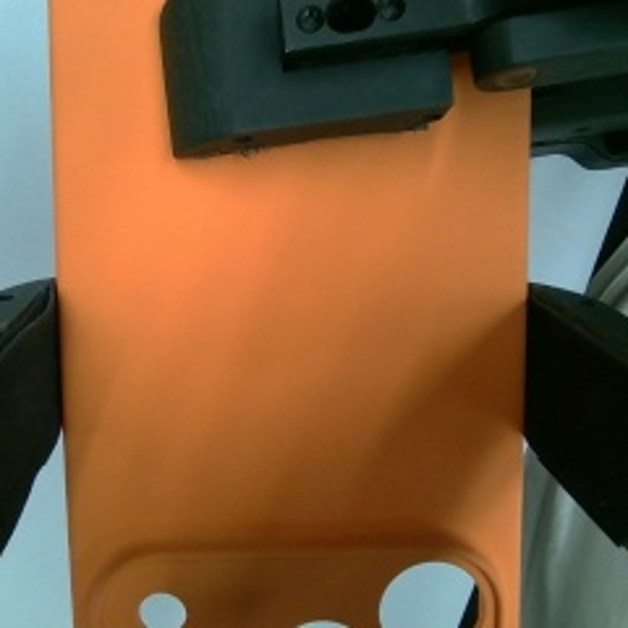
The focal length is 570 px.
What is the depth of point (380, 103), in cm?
7.7
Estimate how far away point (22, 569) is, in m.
0.18
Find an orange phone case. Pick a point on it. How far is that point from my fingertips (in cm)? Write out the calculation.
Where the fingertips would meet: at (301, 324), depth ≈ 11.2 cm
Orange phone case: at (291, 281), depth ≈ 8.3 cm
Forward = object depth - fingertip depth = 8.3 - 11.2 = -2.9 cm
Right of the fingertips ≈ -0.4 cm
Down from the fingertips ≈ -0.7 cm
Distance = sqrt(forward^2 + right^2 + down^2) = sqrt((-2.9)^2 + (-0.4)^2 + (-0.7)^2) = 3.0 cm
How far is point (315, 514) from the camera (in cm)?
8.6
